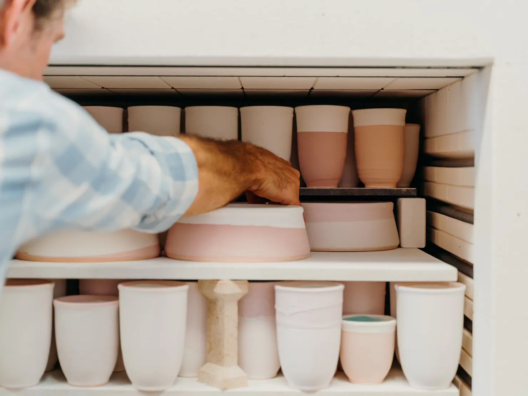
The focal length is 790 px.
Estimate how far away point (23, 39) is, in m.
0.80
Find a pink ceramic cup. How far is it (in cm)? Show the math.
Location: (367, 347)
Endpoints: (364, 384), (370, 314)
Size in the image = √((370 − 364)² + (384 − 314)²) = 70 px
Real size ≈ 8.8 cm
Distance from the camera = focal length × real size ÷ size in the image = 790 × 8.8 ÷ 70 = 99.3 cm
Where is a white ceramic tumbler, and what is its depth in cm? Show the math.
Location: (152, 332)
Endpoints: (151, 391), (153, 280)
Size in the image = √((153 − 151)² + (391 − 280)²) = 111 px
Real size ≈ 13.8 cm
Distance from the camera = focal length × real size ÷ size in the image = 790 × 13.8 ÷ 111 = 98.2 cm
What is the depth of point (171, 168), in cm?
86.9
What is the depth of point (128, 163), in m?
0.80
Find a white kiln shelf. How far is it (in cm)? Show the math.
Location: (268, 270)
Endpoints: (8, 273), (455, 270)
Size in the image = √((455 − 8)² + (273 − 270)²) = 447 px
Real size ≈ 55.9 cm
Distance from the camera = focal length × real size ÷ size in the image = 790 × 55.9 ÷ 447 = 98.8 cm
